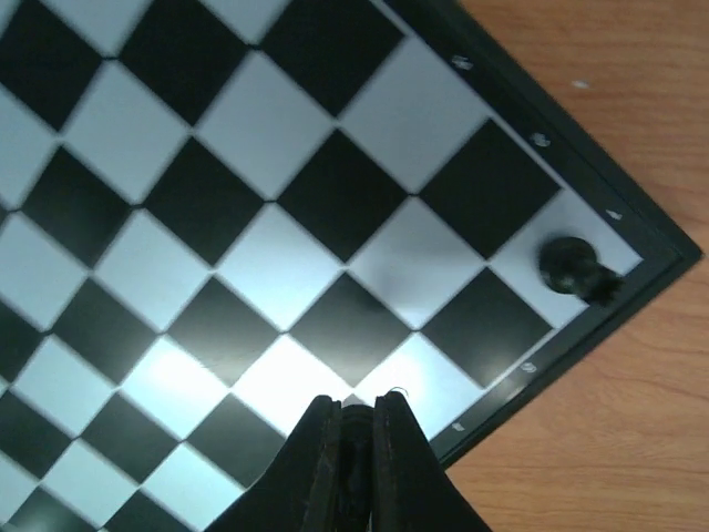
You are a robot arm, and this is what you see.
<question>How much more distant than point 324,493 is point 668,335? A rough figure will do.</question>
<answer>93 mm.</answer>
<question>Estimate how far from the lens point 142,198 is. A rough figure will do.</question>
<answer>142 mm.</answer>
<question>Point 269,388 is how far from the camera? A rough figure will do.</question>
<answer>155 mm.</answer>
<question>Please estimate how far point 668,335 lies from point 307,137. A rough figure will do.</question>
<answer>143 mm.</answer>
